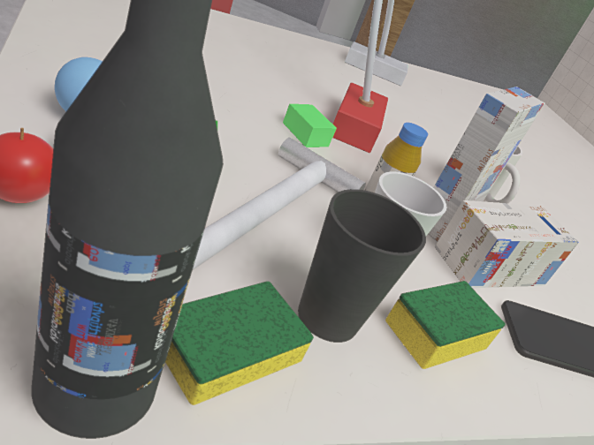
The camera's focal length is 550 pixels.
The sponge at x=444, y=323 sits 47 cm from the camera.
The cup at x=356, y=265 lies at roughly 41 cm from the camera.
Comparing the box at x=504, y=245 and the spot at pixel x=363, y=433, the smaller distance from the camera belongs to the spot at pixel x=363, y=433.
Between the sponge at x=444, y=323 and the cup at x=356, y=265, the distance is 12 cm.
